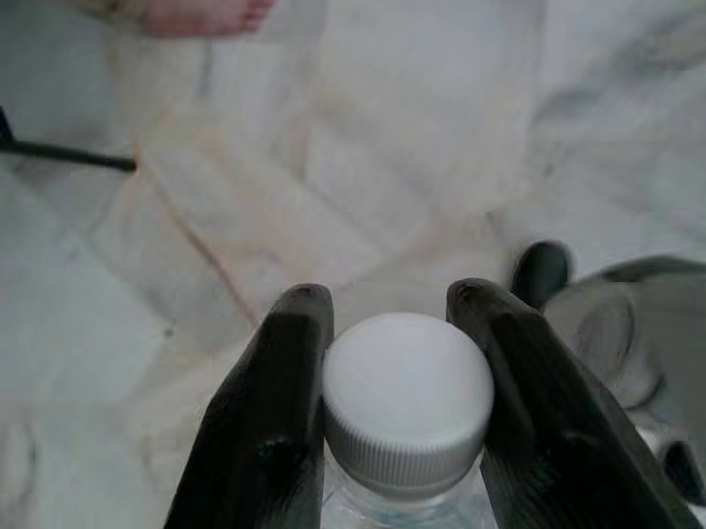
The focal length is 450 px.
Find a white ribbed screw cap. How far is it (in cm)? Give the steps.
Position in the image: (406, 399)
Edge pixels: (408, 313), (408, 504)
Size in the image = 504 − 313 = 191 px
Physical size ≈ 3.1 cm
Distance = focal length × physical size ÷ size in the image = 450 × 3.1 ÷ 191 = 7.3 cm
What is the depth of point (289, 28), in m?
0.728
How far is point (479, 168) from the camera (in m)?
0.651
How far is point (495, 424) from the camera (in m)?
0.070
